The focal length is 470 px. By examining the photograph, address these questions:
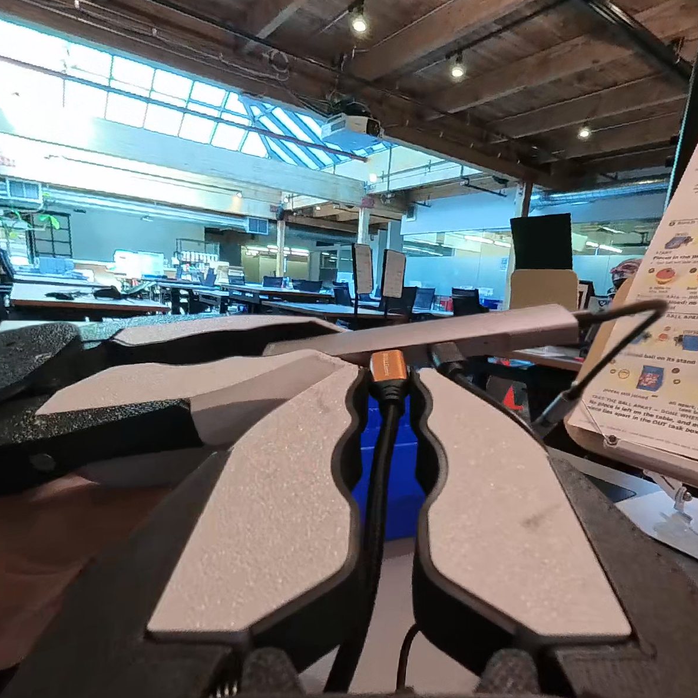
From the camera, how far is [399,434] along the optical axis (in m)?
0.55

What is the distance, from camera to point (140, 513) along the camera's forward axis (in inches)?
5.93

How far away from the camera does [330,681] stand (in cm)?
14.4

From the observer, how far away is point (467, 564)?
2.66 inches

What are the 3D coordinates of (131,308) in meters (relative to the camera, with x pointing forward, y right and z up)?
(2.862, -1.209, 0.191)

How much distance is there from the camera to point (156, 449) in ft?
0.44

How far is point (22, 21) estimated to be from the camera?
456.7 centimetres

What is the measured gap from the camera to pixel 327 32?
5222mm

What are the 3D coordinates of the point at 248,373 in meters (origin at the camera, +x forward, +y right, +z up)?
(0.141, -0.028, -0.009)

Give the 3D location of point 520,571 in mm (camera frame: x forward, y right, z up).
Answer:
(66, 26, -34)

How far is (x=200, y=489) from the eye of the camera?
0.283 feet

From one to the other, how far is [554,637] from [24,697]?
6.6 cm

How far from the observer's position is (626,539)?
0.229ft

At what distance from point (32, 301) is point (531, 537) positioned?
309.7 cm
